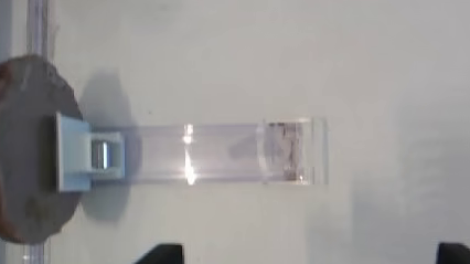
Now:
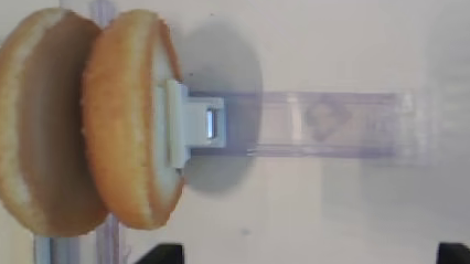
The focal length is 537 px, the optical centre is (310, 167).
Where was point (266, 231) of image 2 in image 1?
[184, 2]
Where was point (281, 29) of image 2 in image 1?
out of view
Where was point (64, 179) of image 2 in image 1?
out of view
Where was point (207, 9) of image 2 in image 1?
out of view
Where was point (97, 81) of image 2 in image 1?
out of view
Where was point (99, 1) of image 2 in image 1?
out of view
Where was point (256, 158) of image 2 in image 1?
out of view
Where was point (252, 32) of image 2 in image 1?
out of view
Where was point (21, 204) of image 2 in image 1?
out of view
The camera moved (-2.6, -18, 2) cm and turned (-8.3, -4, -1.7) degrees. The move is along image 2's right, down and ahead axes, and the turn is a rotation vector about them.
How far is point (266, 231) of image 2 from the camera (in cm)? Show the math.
Same point in image 1: (184, 2)
Lens distortion: small
With the camera's turn undone = (184, 2) rotated by (8.3, 4, 1.7) degrees = (223, -88)
Parallax in y = -88 - 231 = -319 px
Pixels from centre = -88 - 167 = -255 px
Depth = (focal length * move down - pixels from centre * move ahead) / parallax = (537 * (-18) - (-255) * 2) / (-319) = (-9666 - (-510)) / (-319) = -9156 / (-319) = 28.7 cm
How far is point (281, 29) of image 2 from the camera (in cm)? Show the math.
Same point in image 1: out of view, so can't triangulate
Depth by eye ≈ 27.8 cm
